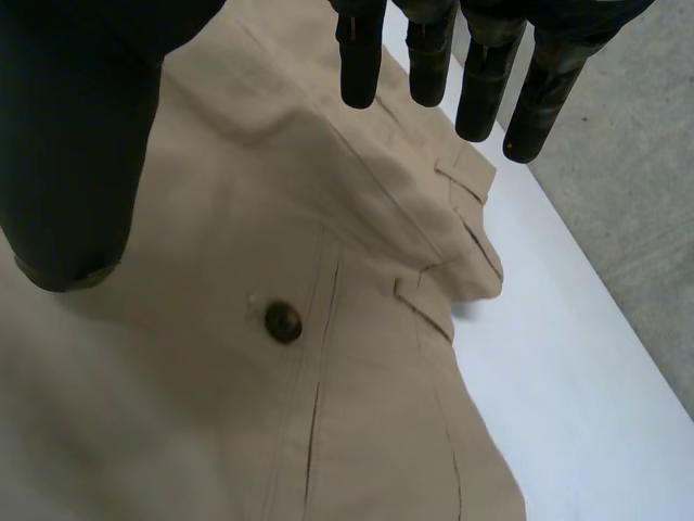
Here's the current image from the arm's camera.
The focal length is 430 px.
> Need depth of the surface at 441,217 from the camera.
Around 28.0 cm.
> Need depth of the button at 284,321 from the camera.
Around 20.3 cm.
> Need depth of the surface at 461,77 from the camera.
Around 72.1 cm.
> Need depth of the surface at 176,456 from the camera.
Around 14.3 cm.
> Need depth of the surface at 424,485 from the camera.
Around 19.7 cm.
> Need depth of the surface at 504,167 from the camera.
Around 57.6 cm.
